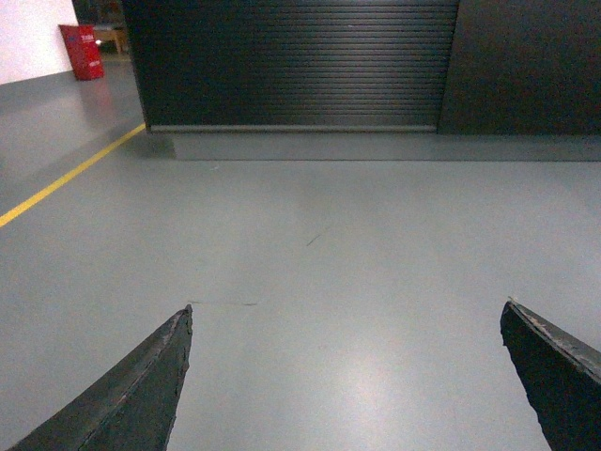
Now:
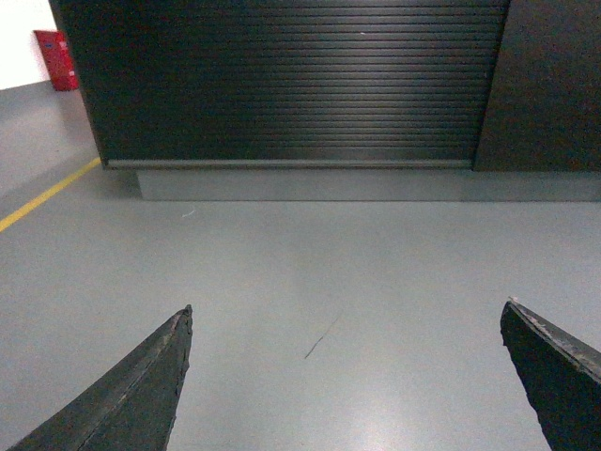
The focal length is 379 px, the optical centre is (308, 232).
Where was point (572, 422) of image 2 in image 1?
on the gripper
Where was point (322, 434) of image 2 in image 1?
[322, 316]
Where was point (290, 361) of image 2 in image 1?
[297, 275]
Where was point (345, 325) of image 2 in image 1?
[340, 253]
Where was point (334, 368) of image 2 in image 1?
[331, 279]
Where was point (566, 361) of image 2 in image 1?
on the gripper
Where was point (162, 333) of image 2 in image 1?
on the gripper
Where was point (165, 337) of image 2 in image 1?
on the gripper
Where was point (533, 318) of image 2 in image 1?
on the gripper
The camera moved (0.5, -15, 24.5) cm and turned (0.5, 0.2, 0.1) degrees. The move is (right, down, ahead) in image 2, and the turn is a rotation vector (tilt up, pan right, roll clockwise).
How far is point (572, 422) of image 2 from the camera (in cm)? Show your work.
Same point in image 1: it moves with the camera, so can't triangulate
Depth by eye ~ 7.5 cm
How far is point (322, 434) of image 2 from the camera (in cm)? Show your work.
Same point in image 1: (322, 316)
Lens distortion: small
Corrected for the turn = (322, 316) rotated by (-0.5, -0.2, -0.1) degrees = (321, 319)
Parallax in y = 319 - 434 = -115 px
Pixels from centre = 319 - 232 = 87 px
Depth = (focal length * move down - pixels from centre * move ahead) / parallax = (379 * (-15) - 87 * 24.5) / (-115) = (-5685 - 2131.5) / (-115) = -7816.5 / (-115) = 68.0 cm
